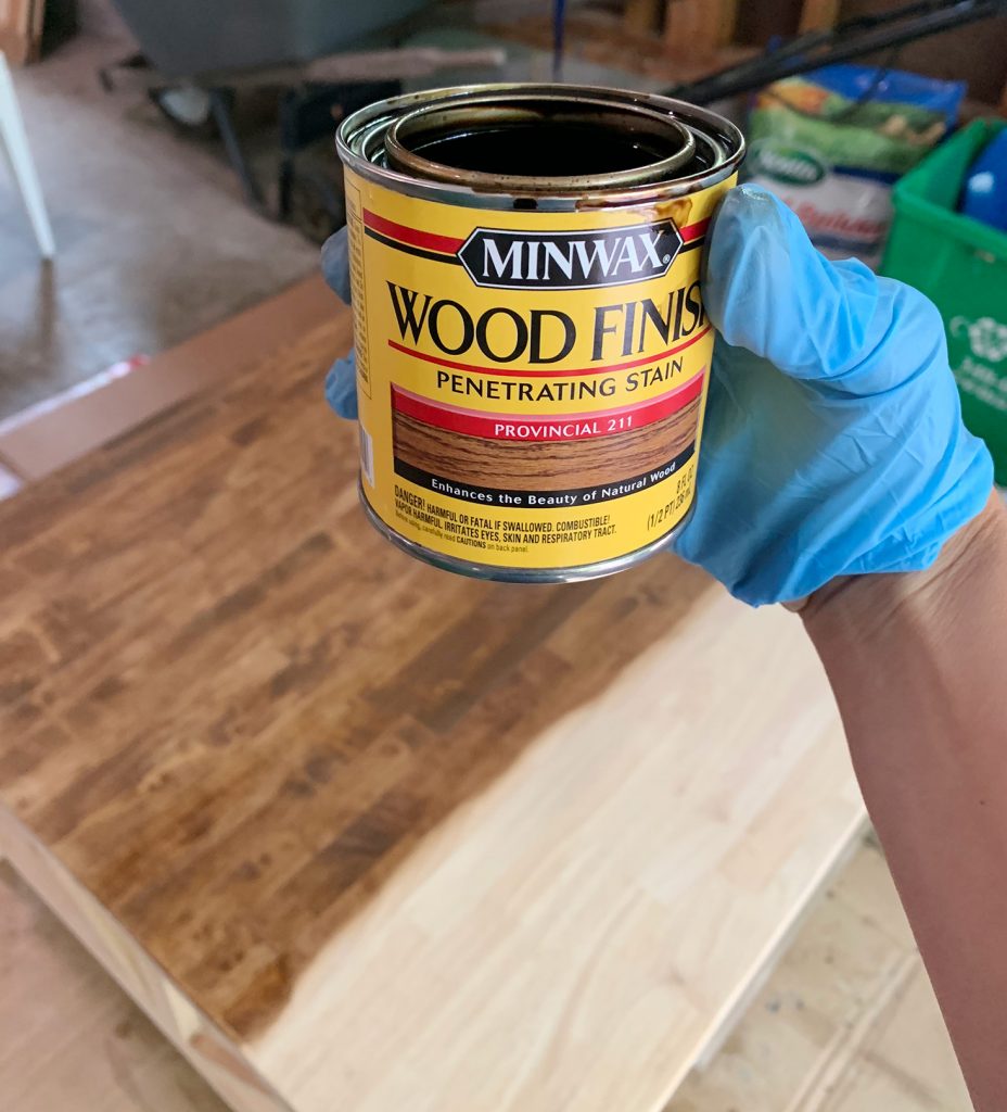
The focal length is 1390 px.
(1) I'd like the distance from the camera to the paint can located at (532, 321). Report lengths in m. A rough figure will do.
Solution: About 0.23m.
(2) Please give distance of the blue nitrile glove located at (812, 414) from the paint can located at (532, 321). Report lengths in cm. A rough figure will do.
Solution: About 10cm.
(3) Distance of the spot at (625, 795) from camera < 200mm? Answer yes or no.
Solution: No.
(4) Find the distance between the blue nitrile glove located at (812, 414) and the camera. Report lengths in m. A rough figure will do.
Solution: About 0.30m.
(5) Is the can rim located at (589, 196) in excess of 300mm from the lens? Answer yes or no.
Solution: No.
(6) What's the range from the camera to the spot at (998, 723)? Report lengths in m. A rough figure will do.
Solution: About 0.28m.
